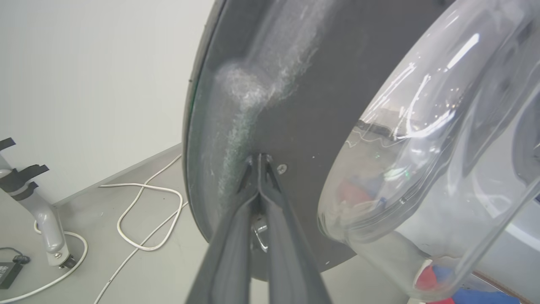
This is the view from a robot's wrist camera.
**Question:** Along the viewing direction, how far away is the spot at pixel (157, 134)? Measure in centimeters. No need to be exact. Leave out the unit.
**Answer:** 89

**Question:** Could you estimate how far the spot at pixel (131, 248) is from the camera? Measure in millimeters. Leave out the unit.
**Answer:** 628

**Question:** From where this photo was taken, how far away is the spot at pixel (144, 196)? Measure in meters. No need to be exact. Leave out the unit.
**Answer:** 0.79

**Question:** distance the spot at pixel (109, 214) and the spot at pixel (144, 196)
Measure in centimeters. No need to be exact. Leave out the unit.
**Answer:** 13

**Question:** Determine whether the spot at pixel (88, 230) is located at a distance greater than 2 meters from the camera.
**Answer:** No

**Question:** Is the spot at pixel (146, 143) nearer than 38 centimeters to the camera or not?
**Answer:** No

